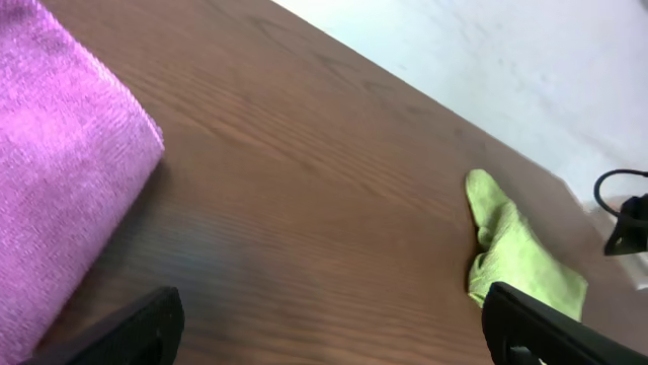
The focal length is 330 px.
Before approaching the purple cloth at 82,148, how far must I move horizontally and vertically to be lined up in cm? Reply in plain English.
=> 10.2 cm to the left and 2.5 cm up, roughly.
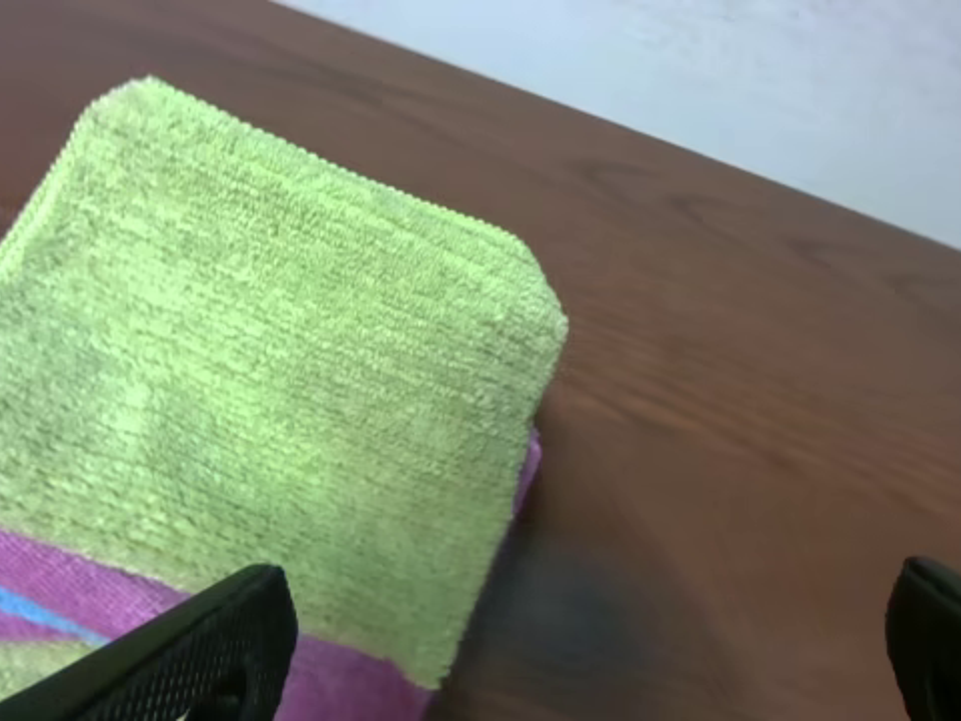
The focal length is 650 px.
Before approaching the blue cloth at 7,599, how far must I move horizontally and vertically to be lined up in cm? Reply in plain English.
=> 14.8 cm to the left and 5.7 cm down, roughly.
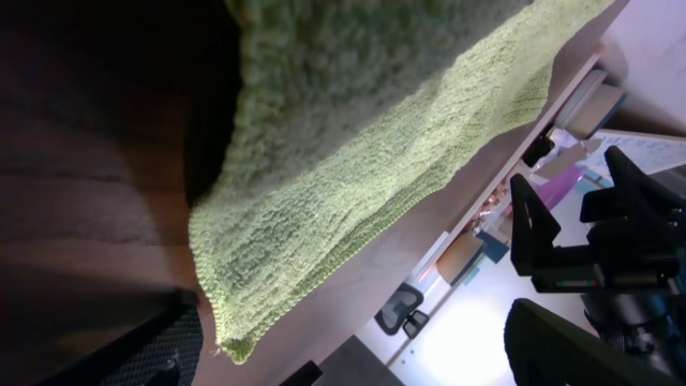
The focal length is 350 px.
Before approaching the cloth at 317,196, how far must I move horizontally and vertically to be lined up in cm? Reply in plain English.
=> 0.8 cm to the left and 2.4 cm up, roughly.
